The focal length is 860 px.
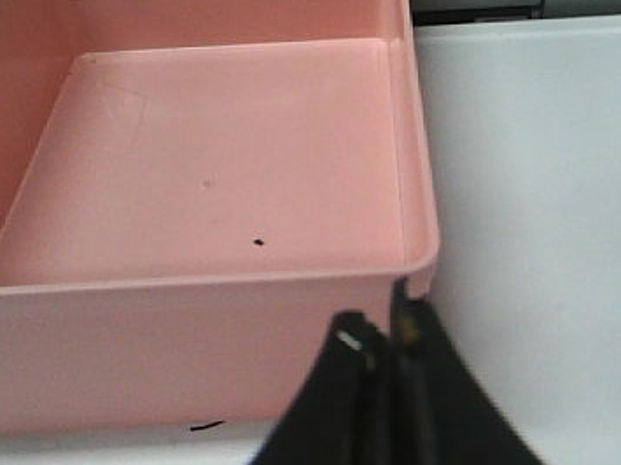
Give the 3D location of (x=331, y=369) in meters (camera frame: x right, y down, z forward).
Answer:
(0.002, 0.015, 0.097)

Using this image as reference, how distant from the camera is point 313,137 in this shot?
518mm

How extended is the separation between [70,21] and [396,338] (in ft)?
1.739

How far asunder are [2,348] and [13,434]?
0.069 meters

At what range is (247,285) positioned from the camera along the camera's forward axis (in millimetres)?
315

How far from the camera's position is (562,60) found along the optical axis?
1.825ft

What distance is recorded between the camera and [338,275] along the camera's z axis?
0.311 meters

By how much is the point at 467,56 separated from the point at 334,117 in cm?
11.0

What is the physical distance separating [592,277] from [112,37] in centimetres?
35.8

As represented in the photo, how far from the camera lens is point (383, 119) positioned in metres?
0.525

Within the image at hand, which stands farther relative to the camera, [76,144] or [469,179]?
[76,144]

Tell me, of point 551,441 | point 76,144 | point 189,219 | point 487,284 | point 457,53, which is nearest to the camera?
point 551,441

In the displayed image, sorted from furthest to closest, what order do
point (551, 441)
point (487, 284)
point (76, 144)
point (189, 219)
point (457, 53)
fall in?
point (457, 53), point (76, 144), point (189, 219), point (487, 284), point (551, 441)

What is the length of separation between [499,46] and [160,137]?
9.24 inches

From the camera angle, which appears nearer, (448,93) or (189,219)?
(189,219)

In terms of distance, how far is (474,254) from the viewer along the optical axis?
1.465ft

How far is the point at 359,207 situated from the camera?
473 millimetres

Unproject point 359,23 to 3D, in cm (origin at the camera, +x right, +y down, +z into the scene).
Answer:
(3.3, -14.4, 58.1)

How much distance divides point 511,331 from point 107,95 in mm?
305

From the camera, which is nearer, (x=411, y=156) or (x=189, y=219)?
(x=411, y=156)

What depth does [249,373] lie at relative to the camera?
359 mm

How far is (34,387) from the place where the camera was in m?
0.365

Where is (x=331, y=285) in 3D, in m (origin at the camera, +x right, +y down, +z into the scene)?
(0.008, 0.019, 0.314)
